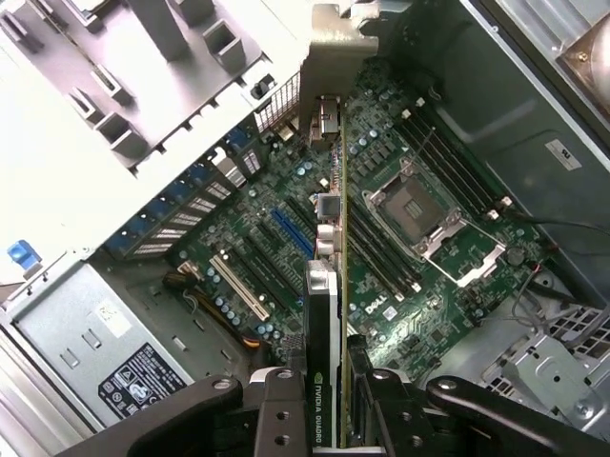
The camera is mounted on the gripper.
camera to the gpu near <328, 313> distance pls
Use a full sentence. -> The gpu near <328, 313> is at a depth of 13.3 centimeters.
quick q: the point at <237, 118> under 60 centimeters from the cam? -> Yes
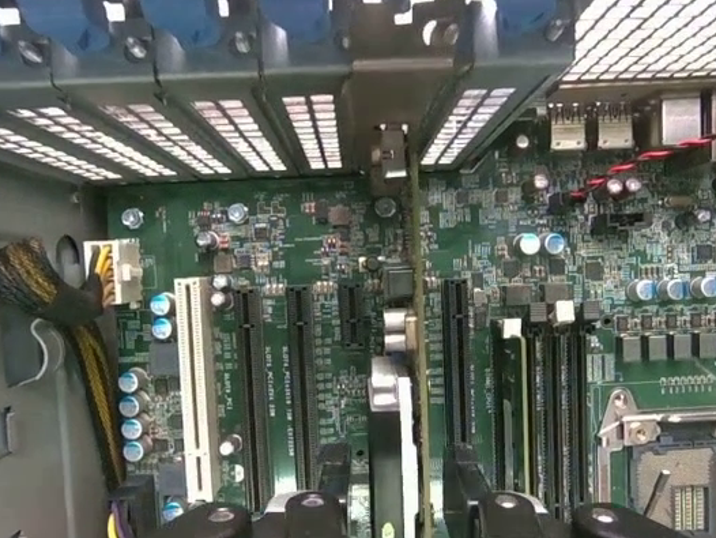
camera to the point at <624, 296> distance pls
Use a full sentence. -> The point at <624, 296> is at a depth of 21.5 centimeters.
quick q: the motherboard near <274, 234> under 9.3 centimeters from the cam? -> No
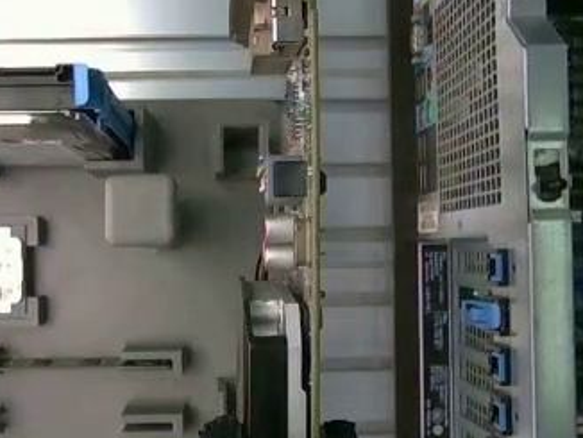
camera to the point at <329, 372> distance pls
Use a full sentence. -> The point at <329, 372> is at a depth of 43.6 centimeters.
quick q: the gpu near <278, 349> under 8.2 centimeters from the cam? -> No
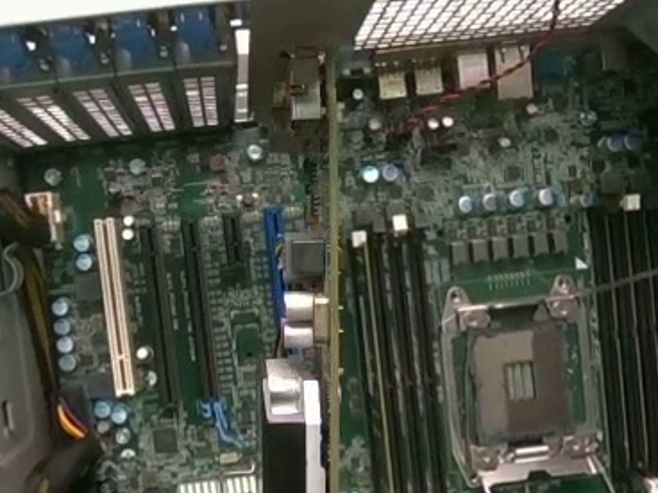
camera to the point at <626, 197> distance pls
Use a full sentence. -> The point at <626, 197> is at a depth of 36.0 centimeters.
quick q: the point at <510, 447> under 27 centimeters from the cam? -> No
